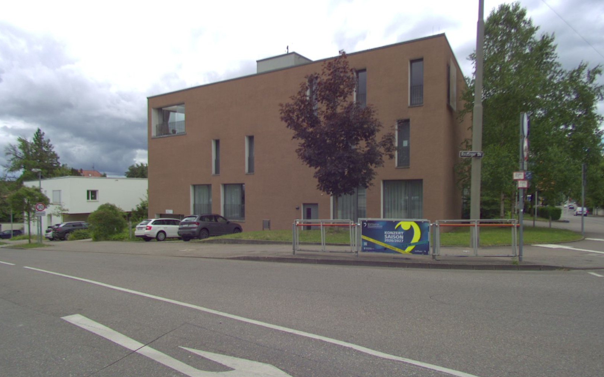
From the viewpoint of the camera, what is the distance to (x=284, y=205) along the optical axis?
2425 centimetres

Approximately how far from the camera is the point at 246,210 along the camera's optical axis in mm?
25737

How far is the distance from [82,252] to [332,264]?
50.4 ft

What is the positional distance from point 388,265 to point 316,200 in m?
13.3

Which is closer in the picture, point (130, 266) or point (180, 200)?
point (130, 266)

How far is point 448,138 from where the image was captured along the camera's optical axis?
832 inches

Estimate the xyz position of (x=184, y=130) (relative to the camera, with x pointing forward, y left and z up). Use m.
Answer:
(28.83, 9.16, 4.39)

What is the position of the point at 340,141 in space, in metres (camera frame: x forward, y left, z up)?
(16.46, -1.67, 2.00)

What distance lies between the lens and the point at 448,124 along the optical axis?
69.2ft

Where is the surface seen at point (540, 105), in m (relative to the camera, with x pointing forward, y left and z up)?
(19.23, -11.65, 3.97)

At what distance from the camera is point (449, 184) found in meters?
21.1

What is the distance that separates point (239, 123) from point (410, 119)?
11709 millimetres

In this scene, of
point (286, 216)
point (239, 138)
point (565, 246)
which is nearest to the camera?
point (565, 246)

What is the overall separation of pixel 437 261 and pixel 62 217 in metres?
45.0

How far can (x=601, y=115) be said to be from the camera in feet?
65.9

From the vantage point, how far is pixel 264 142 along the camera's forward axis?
988 inches

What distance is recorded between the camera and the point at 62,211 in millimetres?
41439

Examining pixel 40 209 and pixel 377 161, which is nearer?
pixel 377 161

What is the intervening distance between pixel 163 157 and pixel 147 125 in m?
3.30

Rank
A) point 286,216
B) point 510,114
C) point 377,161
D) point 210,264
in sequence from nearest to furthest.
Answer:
point 210,264, point 377,161, point 510,114, point 286,216

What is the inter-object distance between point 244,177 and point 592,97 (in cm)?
1981

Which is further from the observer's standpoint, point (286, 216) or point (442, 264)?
point (286, 216)

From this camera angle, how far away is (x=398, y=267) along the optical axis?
9820 mm
